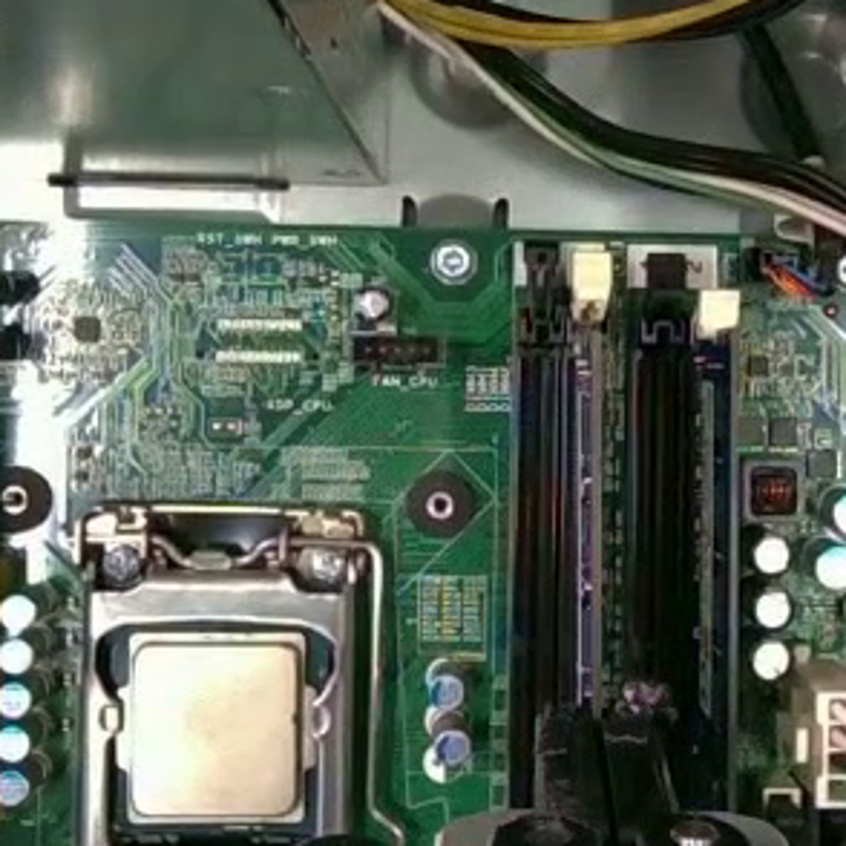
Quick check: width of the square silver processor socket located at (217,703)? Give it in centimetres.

I'd estimate 3.1 centimetres.

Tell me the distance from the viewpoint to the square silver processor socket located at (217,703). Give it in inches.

Looks like 7.7 inches.

